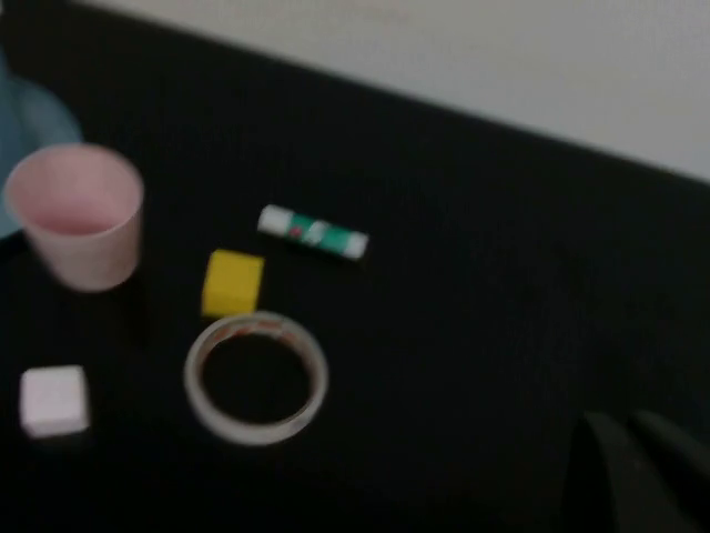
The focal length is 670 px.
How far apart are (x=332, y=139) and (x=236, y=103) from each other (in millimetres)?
98

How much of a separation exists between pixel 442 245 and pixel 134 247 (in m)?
0.263

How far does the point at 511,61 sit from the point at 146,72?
0.353 m

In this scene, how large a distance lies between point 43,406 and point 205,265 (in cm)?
16.2

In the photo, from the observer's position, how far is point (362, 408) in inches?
19.41

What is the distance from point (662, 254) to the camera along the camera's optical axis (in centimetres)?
65.1

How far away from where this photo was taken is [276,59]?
2.273 ft

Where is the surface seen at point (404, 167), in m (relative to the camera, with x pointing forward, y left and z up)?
(0.644, -0.056, 0.104)

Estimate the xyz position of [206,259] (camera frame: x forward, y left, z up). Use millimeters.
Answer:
(536, 112, 12)

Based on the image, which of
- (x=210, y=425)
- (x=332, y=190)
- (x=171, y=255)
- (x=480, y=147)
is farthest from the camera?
(x=480, y=147)

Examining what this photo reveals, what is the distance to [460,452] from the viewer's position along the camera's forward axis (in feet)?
1.608

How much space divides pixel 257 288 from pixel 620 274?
0.345m

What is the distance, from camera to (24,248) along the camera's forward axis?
1.664 ft

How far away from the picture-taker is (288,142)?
62.9 cm

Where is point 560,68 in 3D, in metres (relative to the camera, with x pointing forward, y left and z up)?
(0.657, -0.209, 0.201)

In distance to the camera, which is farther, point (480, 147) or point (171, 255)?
point (480, 147)

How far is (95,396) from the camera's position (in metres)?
0.455

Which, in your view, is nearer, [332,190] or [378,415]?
[378,415]

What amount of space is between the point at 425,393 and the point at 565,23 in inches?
14.49

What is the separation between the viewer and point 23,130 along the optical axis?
533 mm

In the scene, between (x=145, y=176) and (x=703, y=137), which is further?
(x=703, y=137)

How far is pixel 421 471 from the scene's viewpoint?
47.6 centimetres

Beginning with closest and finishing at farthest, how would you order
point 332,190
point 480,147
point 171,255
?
1. point 171,255
2. point 332,190
3. point 480,147
